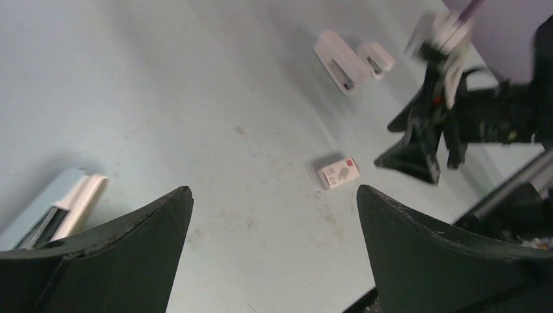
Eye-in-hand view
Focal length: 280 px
closer to viewer the small white staple box at pixel (338, 173) vs the stapler at pixel (51, 220): The stapler.
the small white staple box at pixel (338, 173) width: 3 cm.
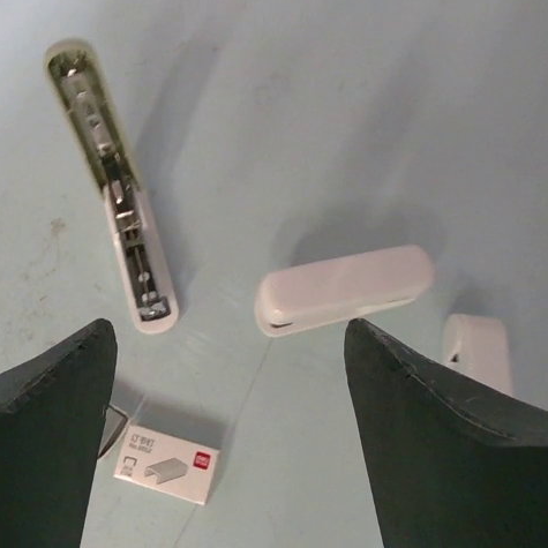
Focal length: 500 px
the small white box at pixel (166, 464) width: 3 cm.
